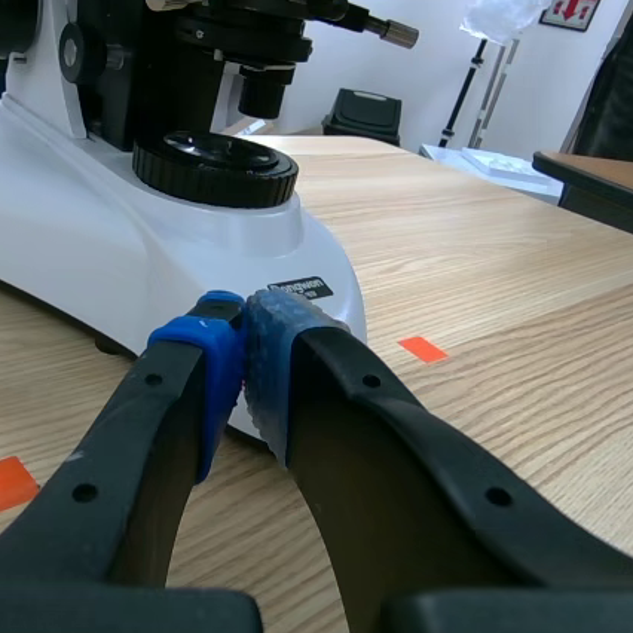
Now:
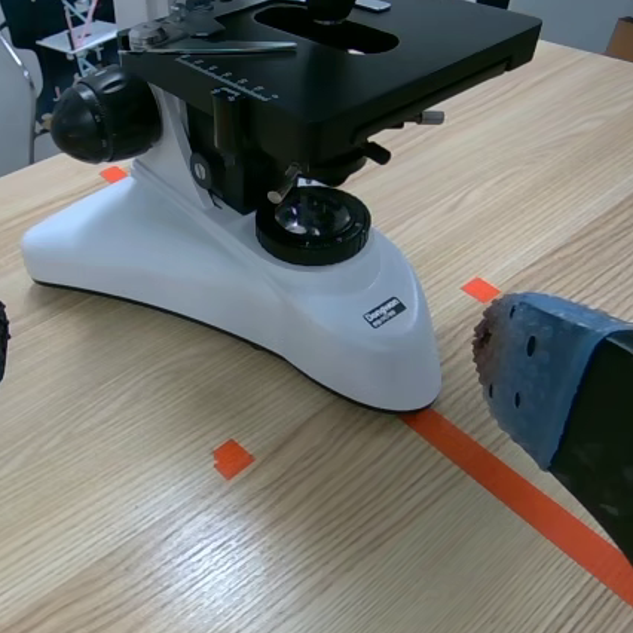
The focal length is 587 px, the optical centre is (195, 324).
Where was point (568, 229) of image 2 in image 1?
[522, 315]
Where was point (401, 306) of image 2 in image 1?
[327, 290]
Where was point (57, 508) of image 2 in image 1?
out of view
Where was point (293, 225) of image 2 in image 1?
[186, 148]
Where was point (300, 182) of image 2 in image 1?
[211, 127]
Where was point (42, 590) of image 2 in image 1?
out of view
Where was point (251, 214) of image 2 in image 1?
[135, 152]
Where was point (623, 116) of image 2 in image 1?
[565, 241]
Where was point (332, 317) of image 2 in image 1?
[218, 277]
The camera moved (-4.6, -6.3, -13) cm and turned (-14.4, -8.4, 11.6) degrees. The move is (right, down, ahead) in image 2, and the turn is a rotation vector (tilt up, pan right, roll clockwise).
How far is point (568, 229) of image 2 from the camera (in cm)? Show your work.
Match in image 1: (522, 315)
Lens distortion: small
Corrected for the turn = (522, 315) rotated by (14.4, 8.4, -11.6) degrees = (642, 68)
Shift in y = 68 - 229 = -161 px
Pixels from centre = 68 - 324 = -256 px
Depth = (focal length * move down - pixels from centre * move ahead) / shift = (587 * (-6.3) - (-256) * (-13)) / (-161) = (-3698.1 - 3328) / (-161) = -7026.1 / (-161) = 43.6 cm
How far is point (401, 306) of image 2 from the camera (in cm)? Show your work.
Match in image 1: (327, 290)
Lens distortion: small
Corrected for the turn = (327, 290) rotated by (14.4, 8.4, -11.6) degrees = (405, 93)
Shift in y = 93 - 306 = -213 px
Pixels from centre = 93 - 324 = -231 px
Depth = (focal length * move down - pixels from centre * move ahead) / shift = (587 * (-6.3) - (-231) * (-13)) / (-213) = (-3698.1 - 3003) / (-213) = -6701.1 / (-213) = 31.5 cm
